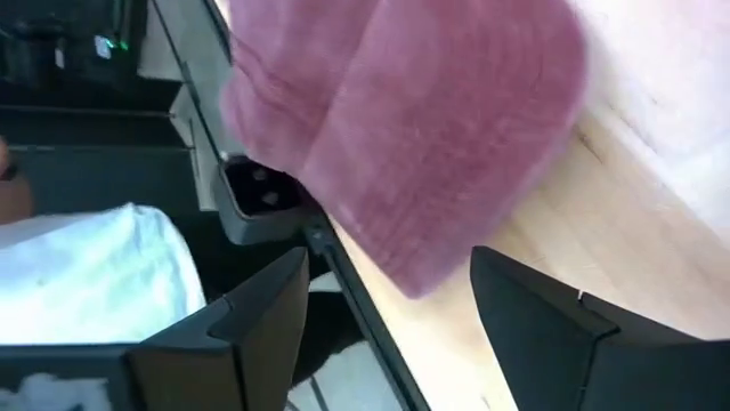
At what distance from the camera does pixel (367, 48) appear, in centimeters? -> 12.5 cm
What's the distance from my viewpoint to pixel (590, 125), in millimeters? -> 117 mm
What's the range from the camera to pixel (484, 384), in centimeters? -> 15.7 cm
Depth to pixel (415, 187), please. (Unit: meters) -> 0.132 m
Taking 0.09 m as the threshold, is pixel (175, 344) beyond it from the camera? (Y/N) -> N
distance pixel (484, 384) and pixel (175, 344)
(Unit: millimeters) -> 141 mm
